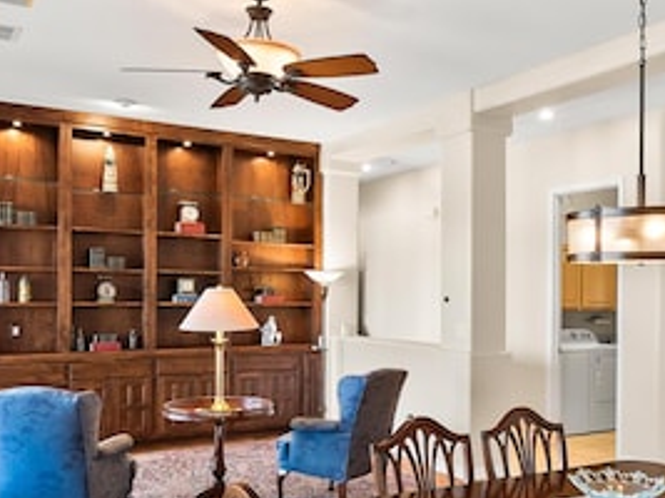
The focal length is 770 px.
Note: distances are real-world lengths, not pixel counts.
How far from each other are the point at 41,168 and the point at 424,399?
3762 millimetres

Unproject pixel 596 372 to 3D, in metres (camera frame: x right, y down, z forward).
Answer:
(2.53, 1.18, 7.24)

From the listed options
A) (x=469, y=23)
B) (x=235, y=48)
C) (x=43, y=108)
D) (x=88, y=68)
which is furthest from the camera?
(x=43, y=108)

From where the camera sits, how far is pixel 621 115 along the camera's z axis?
20.4ft

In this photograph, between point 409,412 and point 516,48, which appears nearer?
point 516,48

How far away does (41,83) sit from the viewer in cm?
565

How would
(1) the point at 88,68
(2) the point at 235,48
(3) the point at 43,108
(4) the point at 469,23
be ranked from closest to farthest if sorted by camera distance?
(2) the point at 235,48 < (4) the point at 469,23 < (1) the point at 88,68 < (3) the point at 43,108

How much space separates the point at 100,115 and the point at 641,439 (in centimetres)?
518

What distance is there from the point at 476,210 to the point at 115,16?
2.70 metres

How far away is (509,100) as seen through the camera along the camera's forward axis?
17.1 ft

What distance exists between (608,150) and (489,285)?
180 cm

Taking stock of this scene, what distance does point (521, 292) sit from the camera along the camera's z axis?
7.08 m

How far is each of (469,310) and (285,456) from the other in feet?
5.52

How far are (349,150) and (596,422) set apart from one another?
351cm

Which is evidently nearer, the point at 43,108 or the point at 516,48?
the point at 516,48

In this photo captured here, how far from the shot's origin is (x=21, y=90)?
5.91m

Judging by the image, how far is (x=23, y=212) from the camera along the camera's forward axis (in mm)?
6486

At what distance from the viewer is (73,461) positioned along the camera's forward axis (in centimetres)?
366

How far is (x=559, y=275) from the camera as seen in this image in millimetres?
6811

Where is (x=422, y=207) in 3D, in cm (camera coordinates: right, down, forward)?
(102, -45, 867)

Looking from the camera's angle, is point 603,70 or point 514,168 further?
point 514,168

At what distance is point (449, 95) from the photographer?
568 cm

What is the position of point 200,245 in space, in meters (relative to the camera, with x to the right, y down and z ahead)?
(-1.24, -0.03, 7.34)
